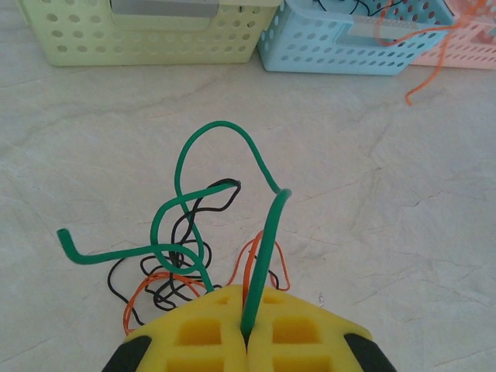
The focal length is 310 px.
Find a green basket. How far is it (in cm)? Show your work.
Position in the image: (146, 42)
Endpoints: (34, 33), (261, 33)
Size in pixels = 261 - 34 = 227 px
Actual size ≈ 18.9 cm
Distance from the camera = focal length * actual size / size in pixels = 310 * 18.9 / 227 = 25.8 cm
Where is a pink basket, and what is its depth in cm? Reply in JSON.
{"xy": [477, 50], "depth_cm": 40.6}
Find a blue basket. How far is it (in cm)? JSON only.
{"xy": [340, 54], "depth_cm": 32.6}
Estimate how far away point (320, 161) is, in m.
0.31
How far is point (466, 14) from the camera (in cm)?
36.3
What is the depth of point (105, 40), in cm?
25.1
